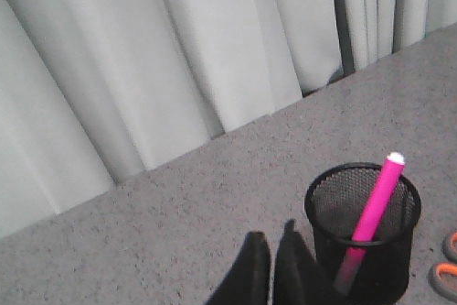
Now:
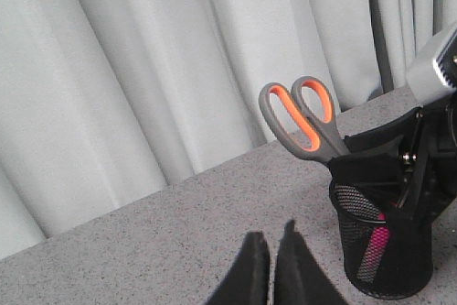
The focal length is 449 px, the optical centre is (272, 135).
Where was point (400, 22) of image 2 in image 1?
[364, 2]
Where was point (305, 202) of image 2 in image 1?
[271, 203]
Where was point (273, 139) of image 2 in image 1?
[232, 129]
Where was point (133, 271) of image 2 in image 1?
[82, 290]
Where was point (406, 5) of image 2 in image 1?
out of view
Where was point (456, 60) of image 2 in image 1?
moved
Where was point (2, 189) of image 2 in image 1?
out of view
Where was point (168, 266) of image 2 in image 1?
[122, 282]
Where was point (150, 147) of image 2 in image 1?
[94, 143]
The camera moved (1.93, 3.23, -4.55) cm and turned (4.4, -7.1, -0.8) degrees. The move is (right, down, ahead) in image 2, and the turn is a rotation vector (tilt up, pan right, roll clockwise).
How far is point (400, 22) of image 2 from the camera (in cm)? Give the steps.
Match in image 1: (364, 2)
Lens distortion: small
Without the rotation = (364, 2) rotated by (-4.4, 7.1, 0.8) degrees = (423, 37)
Shift in x = 423 − 400 = 23 px
Pixels from centre = 423 − 272 = 151 px
Depth = (focal length × move right − pixels from centre × move ahead) / shift = (449 × 1.93 − 151 × (-4.55)) / 23 = (866.57 − (-687.05)) / 23 = 1553.62 / 23 = 67.5 cm
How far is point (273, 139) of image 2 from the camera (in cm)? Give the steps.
Match in image 1: (232, 129)
Lens distortion: small
Without the rotation = (232, 129) rotated by (-4.4, 7.1, 0.8) degrees = (288, 163)
Shift in y = 163 − 139 = 24 px
Pixels from centre = 163 − 135 = 28 px
Depth = (focal length × move down − pixels from centre × move ahead) / shift = (449 × 3.23 − 28 × (-4.55)) / 24 = (1450.27 − (-127.4)) / 24 = 1577.67 / 24 = 65.7 cm
